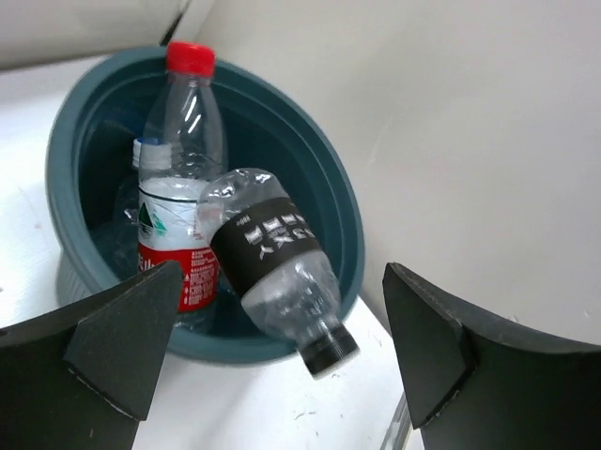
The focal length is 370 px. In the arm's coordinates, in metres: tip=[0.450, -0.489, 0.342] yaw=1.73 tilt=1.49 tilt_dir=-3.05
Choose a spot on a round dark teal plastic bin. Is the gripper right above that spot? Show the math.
Round dark teal plastic bin: at (274, 138)
Going straight down, the gripper lands at: (91, 382)
Error right in the picture ~ 0.047 m
Error up in the picture ~ 0.174 m
Picture right, in the arm's axes = (cos(yaw), sin(yaw)) = (cos(1.73), sin(1.73)) = (-0.159, 0.987)
Picture up, in the arm's axes = (-sin(yaw), cos(yaw)) = (-0.987, -0.159)
Move = error right * picture right + error up * picture up = 0.047 * (-0.159, 0.987) + 0.174 * (-0.987, -0.159) = (-0.179, 0.019) m
Target = tip + move = (0.450, -0.489) + (-0.179, 0.019) = (0.271, -0.470) m
Distance to move = sqrt((-0.179)**2 + 0.019**2) = 0.180 m
Lined up (within 0.02 m)? 0.180 >= 0.02, so no
